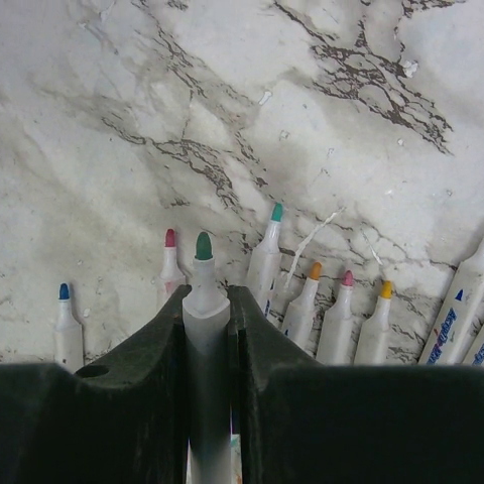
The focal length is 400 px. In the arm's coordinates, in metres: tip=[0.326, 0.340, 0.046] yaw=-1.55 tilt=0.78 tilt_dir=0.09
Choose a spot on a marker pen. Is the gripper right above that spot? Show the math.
Marker pen: pixel (454, 320)
Spot straight below the gripper: (212, 292)
Gap right in the picture ≈ 0.099 m
Gap up in the picture ≈ -0.015 m
Picture right, in the arm's axes = (cos(yaw), sin(yaw)) = (cos(-1.55), sin(-1.55)) = (0.021, -1.000)
Picture up, in the arm's axes = (-sin(yaw), cos(yaw)) = (1.000, 0.021)
Move = gap right · picture right + gap up · picture up = 0.099 · (0.021, -1.000) + (-0.015) · (1.000, 0.021) = (-0.013, -0.099) m
Goal = tip + move = (0.326, 0.340) + (-0.013, -0.099) = (0.313, 0.241) m
Distance to move = √((-0.013)² + (-0.099)²) = 0.100 m
Lined up (within 0.02 m)? 0.100 ≥ 0.02, so no
